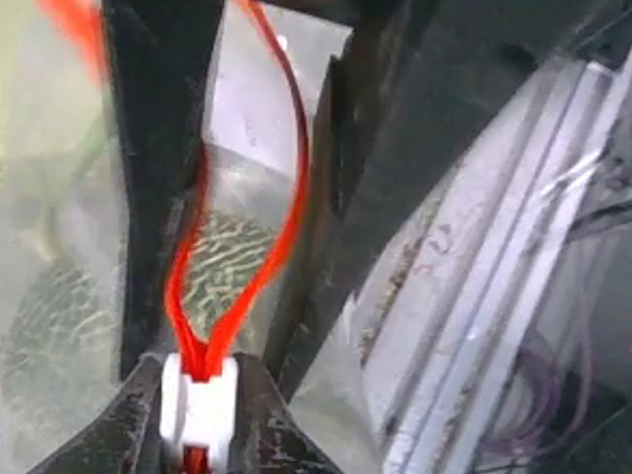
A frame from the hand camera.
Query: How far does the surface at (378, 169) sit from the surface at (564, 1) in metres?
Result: about 0.034m
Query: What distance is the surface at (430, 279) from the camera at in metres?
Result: about 0.465m
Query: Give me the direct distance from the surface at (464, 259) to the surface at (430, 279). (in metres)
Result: about 0.023m
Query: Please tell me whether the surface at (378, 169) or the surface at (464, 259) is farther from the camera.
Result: the surface at (464, 259)
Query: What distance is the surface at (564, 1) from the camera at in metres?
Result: about 0.103m
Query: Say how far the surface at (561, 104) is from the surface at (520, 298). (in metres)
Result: about 0.124m
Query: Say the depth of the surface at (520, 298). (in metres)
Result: about 0.471m
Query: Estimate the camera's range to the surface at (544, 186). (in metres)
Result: about 0.494m
